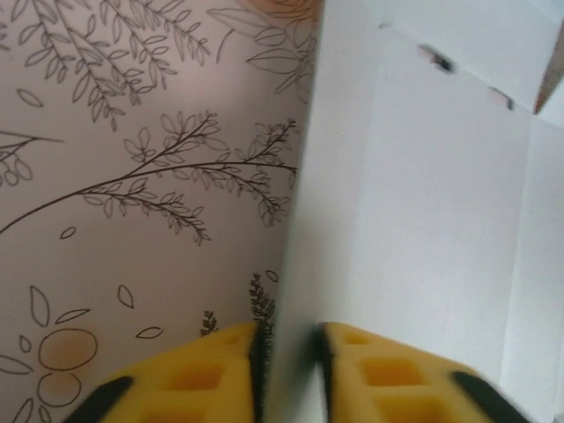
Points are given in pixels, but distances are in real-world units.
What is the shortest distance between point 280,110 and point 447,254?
0.085 meters

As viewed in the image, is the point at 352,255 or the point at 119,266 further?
the point at 352,255

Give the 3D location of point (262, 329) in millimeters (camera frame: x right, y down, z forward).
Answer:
(-6, 29, 85)

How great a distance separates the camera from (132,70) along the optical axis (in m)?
0.092

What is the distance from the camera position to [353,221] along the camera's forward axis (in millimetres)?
113

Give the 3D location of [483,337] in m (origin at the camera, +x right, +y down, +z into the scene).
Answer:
(0.085, 0.054, 0.146)

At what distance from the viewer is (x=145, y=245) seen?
9.4 centimetres

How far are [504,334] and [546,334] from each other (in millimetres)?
37

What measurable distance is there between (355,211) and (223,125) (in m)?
0.050

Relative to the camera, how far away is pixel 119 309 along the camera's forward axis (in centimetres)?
9.2

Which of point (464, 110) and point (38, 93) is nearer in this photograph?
point (38, 93)

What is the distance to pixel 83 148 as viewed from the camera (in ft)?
0.287

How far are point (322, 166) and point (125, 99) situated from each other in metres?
0.059

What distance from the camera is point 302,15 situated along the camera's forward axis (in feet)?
0.371

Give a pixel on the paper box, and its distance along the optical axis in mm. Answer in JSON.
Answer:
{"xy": [423, 203], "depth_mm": 128}

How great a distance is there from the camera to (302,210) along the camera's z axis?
105 millimetres

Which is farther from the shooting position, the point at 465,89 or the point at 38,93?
the point at 465,89

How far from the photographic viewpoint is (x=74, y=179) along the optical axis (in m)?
0.087
